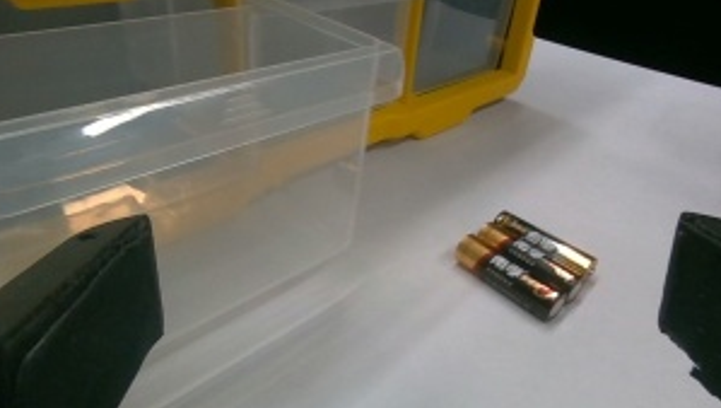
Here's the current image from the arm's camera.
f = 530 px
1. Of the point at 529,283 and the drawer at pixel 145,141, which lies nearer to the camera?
the drawer at pixel 145,141
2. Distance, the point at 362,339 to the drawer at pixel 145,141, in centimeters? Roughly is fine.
12 cm
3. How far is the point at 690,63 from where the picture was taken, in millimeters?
871 mm
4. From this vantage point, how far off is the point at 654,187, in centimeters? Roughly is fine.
32 cm
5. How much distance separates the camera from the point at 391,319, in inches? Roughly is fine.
8 in
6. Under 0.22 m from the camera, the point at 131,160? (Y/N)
Y
